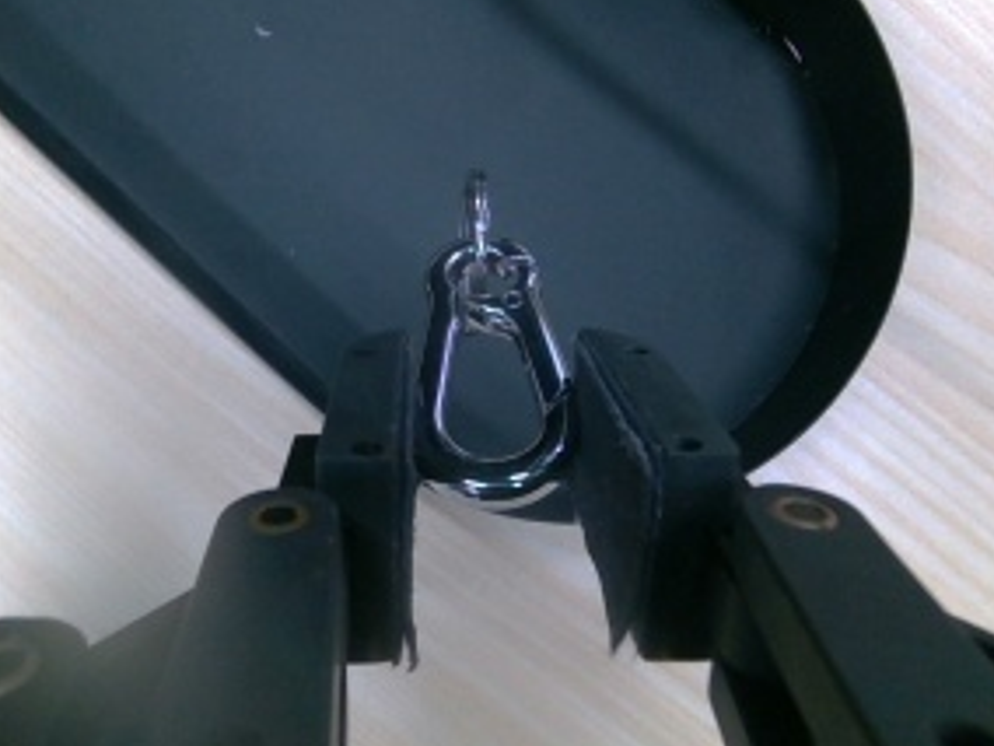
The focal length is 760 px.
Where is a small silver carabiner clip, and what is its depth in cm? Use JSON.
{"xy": [481, 274], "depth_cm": 12.3}
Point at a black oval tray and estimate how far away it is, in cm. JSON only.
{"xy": [271, 78], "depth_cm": 20.1}
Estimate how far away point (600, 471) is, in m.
0.091
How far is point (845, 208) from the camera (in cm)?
19.8
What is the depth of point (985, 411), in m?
0.203
